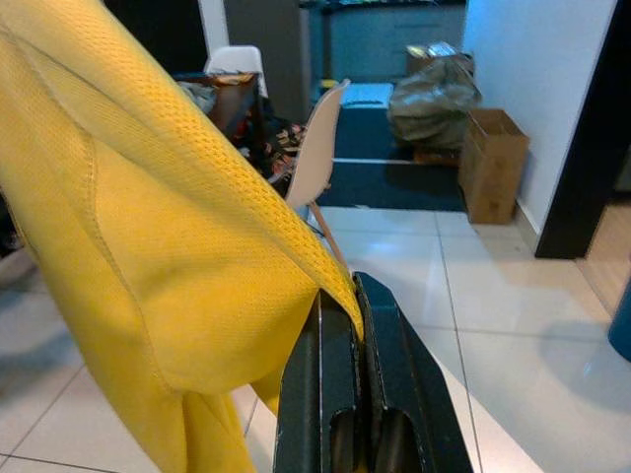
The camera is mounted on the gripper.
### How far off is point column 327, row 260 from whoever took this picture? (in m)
0.081

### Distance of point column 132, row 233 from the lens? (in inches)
4.6

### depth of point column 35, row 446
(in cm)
96.8

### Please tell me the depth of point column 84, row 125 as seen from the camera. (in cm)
10.8

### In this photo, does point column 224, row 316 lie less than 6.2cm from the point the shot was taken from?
No.

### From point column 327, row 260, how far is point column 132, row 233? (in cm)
6.5

